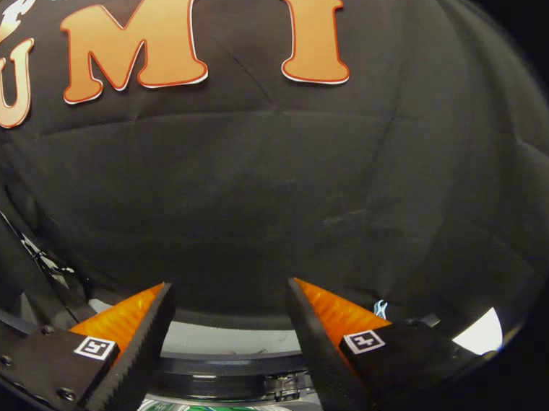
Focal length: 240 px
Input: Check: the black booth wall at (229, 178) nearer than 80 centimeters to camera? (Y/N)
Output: Y
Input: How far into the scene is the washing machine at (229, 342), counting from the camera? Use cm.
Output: Roughly 93.7 centimeters
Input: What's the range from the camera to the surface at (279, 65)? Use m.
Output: Roughly 0.419 meters
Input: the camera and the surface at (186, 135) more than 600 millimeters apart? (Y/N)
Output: N
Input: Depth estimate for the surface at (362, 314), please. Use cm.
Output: Roughly 10.6 centimeters
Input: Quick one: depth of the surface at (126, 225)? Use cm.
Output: Roughly 63.8 centimeters
